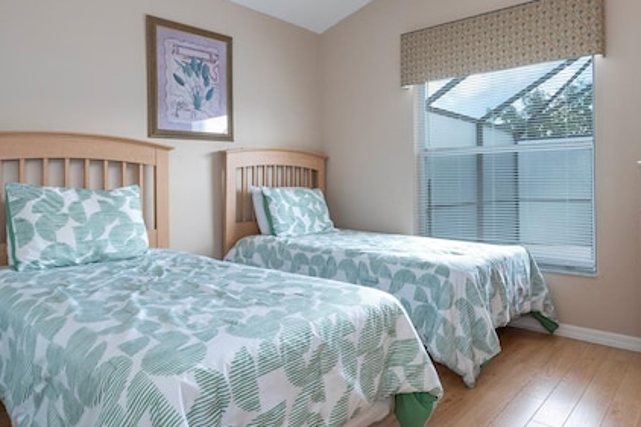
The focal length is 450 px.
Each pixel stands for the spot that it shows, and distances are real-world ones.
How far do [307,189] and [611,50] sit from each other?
225 cm

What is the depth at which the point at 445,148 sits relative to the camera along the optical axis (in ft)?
10.8

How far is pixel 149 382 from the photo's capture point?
3.67ft

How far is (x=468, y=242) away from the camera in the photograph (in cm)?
307

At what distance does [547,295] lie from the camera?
109 inches

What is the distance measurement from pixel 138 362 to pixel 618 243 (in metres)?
2.57

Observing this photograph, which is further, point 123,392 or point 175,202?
point 175,202

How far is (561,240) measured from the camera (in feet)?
9.19

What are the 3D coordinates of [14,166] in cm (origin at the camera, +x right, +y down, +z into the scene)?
(-158, -26, 247)

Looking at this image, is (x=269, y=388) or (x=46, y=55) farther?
(x=46, y=55)

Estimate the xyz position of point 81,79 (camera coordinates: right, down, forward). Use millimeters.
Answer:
(-1347, -767, 2628)

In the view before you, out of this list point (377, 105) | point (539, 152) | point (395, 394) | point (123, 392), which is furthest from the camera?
point (377, 105)

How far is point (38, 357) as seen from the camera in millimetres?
1433

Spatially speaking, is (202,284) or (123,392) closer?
(123,392)

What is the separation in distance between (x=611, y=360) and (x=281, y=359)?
6.68 feet

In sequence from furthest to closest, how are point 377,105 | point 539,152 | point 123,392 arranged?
point 377,105, point 539,152, point 123,392

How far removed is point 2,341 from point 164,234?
130cm

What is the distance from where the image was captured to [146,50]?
286 cm

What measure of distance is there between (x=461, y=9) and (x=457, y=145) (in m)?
0.95

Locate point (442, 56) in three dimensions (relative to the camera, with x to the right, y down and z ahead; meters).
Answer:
(0.88, -1.12, 3.12)

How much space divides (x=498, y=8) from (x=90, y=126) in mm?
2652

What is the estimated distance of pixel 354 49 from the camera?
3723 mm

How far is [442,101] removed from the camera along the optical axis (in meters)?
3.28
